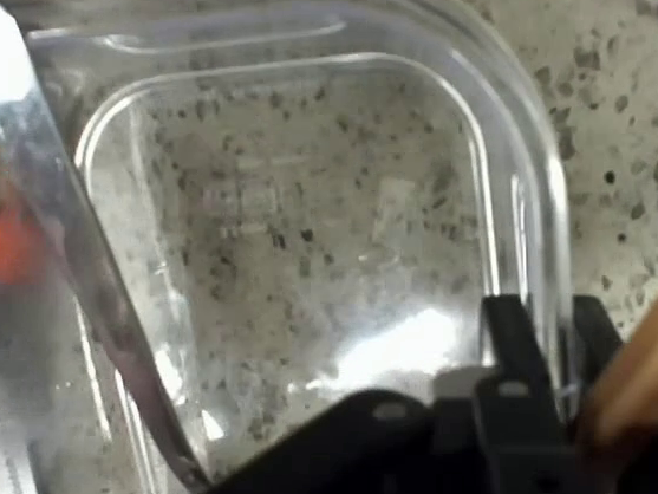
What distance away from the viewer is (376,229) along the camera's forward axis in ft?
0.726

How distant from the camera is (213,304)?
0.764ft

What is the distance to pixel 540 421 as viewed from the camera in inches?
4.62

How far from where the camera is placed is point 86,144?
9.03 inches

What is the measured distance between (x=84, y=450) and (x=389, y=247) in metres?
0.101

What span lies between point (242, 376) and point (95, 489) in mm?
53

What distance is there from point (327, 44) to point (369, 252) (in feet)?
0.172

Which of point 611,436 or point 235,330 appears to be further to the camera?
point 235,330

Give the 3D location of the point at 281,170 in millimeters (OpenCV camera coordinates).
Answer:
(-12, -19, 224)

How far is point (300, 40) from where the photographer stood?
0.211 meters

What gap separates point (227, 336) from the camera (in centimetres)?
23.4

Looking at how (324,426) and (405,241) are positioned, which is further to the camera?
(405,241)

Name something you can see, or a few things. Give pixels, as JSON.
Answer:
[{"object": "metal utensil", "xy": [72, 216]}]

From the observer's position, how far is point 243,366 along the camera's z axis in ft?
0.769

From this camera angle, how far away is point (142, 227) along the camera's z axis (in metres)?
0.233

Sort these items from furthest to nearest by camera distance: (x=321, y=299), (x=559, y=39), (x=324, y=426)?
(x=321, y=299) → (x=559, y=39) → (x=324, y=426)

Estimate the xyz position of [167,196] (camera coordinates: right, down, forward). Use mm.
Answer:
(-42, -13, 231)
